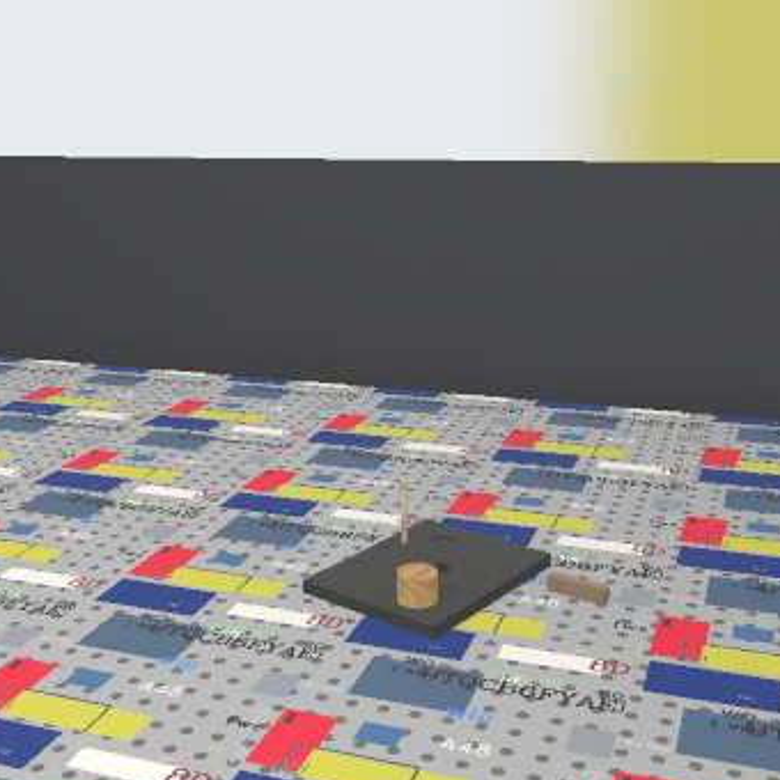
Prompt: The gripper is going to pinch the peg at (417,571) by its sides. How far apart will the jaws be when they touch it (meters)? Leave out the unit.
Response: 0.03

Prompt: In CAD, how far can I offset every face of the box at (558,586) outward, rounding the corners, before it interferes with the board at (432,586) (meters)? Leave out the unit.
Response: 0.02

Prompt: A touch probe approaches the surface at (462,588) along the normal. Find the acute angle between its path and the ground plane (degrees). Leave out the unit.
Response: 90

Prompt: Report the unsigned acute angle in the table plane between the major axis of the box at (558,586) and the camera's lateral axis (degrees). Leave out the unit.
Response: 33

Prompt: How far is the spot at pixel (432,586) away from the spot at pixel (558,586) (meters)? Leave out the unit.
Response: 0.12

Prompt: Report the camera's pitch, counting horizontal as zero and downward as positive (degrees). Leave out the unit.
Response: 15

